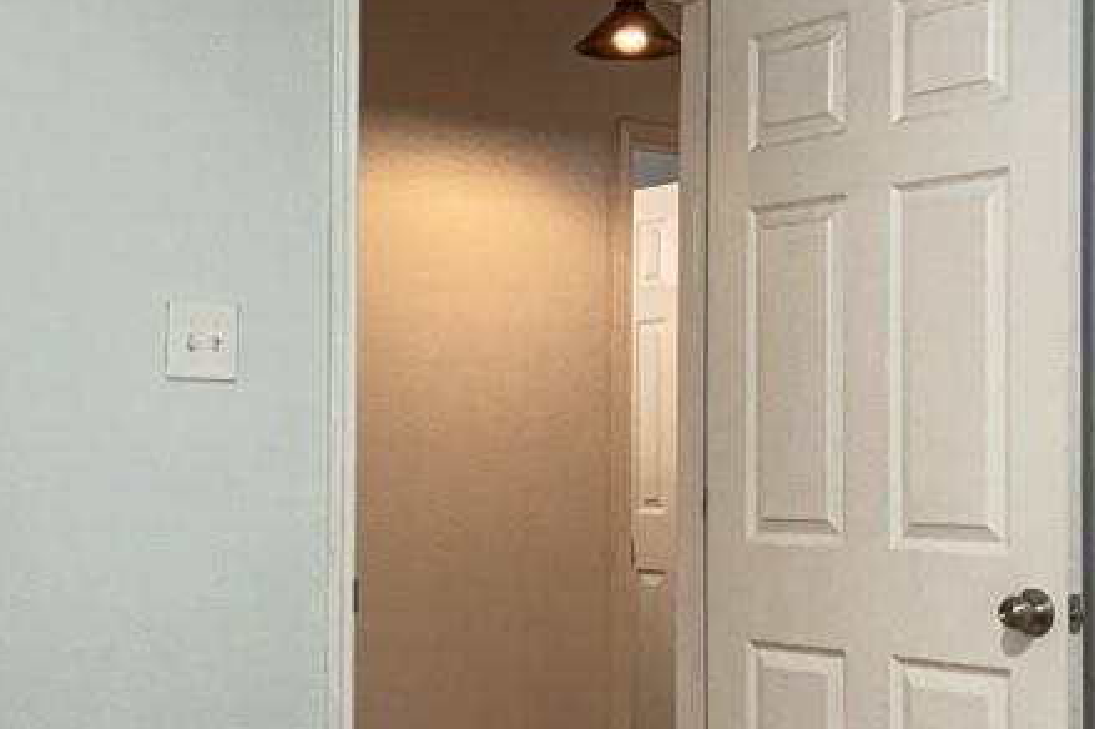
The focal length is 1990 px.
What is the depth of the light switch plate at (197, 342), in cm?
316.2
